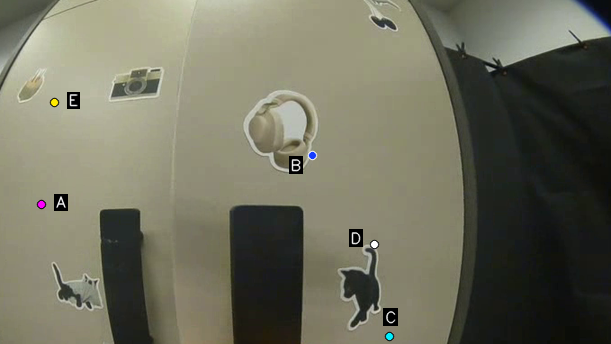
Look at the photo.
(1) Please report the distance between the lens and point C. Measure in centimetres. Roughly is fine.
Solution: 14
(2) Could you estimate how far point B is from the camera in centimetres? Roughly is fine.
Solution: 14
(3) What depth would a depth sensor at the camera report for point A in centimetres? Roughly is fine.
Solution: 12
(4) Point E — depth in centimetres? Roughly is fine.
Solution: 14
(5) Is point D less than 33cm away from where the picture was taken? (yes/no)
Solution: Yes.
